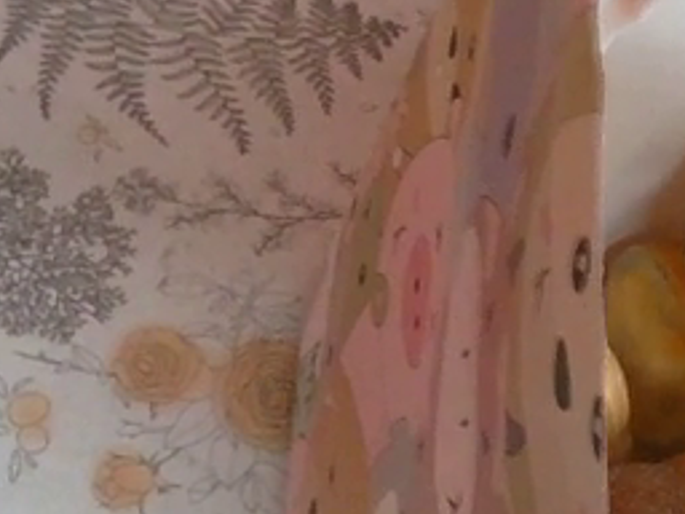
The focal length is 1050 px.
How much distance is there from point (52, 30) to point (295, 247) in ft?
0.405

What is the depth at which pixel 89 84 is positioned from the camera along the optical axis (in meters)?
0.393

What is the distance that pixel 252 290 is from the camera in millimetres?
372

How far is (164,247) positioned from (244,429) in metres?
0.071

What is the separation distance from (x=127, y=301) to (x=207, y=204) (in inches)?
1.81

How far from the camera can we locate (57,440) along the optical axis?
34.1 cm

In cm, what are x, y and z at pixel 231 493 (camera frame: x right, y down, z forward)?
(-3.6, 7.7, 34.3)

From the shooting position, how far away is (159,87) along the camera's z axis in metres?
0.397

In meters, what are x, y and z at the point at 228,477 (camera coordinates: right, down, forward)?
(-0.037, 0.072, 0.345)

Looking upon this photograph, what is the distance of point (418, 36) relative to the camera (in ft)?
1.397

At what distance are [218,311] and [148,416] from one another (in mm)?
43

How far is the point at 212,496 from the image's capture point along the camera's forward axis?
0.342 m

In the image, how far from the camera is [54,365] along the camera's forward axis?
0.351 metres

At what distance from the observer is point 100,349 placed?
1.164 feet

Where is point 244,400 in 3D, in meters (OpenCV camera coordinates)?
(-0.032, 0.048, 0.356)

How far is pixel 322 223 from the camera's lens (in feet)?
1.267
